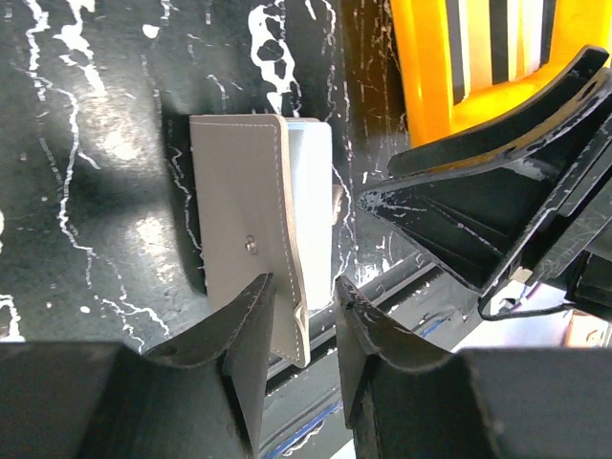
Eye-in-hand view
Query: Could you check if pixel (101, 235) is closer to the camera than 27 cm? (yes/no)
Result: Yes
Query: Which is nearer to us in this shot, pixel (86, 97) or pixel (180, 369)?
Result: Pixel (180, 369)
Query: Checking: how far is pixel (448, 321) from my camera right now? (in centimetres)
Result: 41.8 cm
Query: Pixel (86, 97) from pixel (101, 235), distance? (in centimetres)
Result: 6.2 cm
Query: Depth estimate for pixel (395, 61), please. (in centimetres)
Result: 25.8 cm
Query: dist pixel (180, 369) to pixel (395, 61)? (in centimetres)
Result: 26.5 cm
